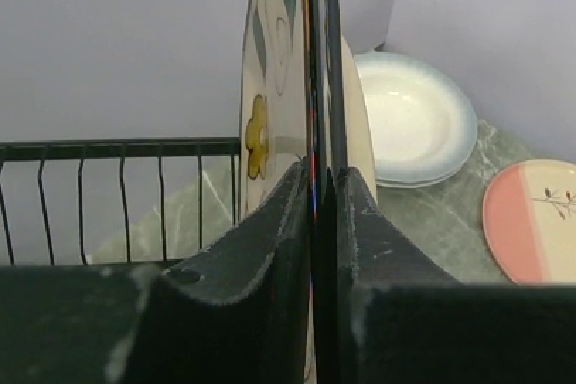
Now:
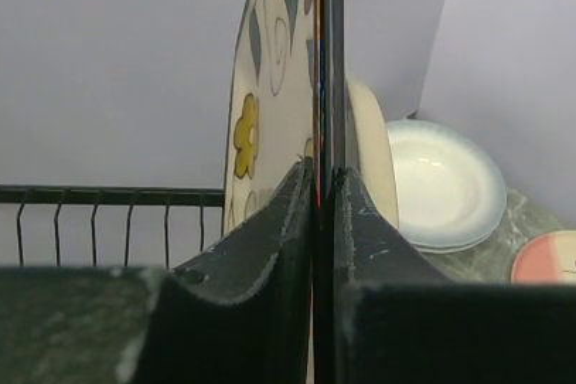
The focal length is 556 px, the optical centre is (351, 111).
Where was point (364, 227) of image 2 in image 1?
on the gripper
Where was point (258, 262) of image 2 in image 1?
on the gripper
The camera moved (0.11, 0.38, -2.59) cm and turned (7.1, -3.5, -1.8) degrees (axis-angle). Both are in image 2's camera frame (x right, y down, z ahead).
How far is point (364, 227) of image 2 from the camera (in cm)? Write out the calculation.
Same point in image 1: it moves with the camera, so can't triangulate
Depth ≈ 9.9 cm
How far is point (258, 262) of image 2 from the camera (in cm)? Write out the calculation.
Same point in image 1: it moves with the camera, so can't triangulate
Depth ≈ 8.2 cm
